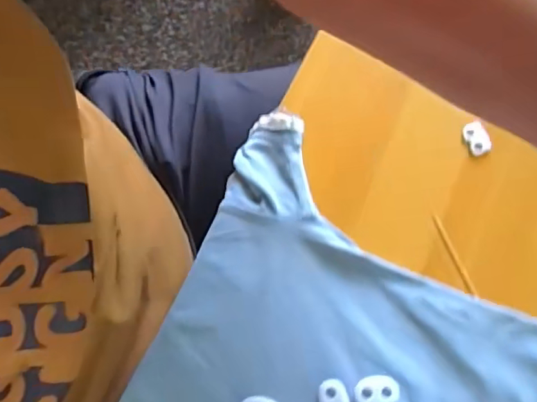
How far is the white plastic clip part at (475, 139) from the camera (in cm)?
30.6
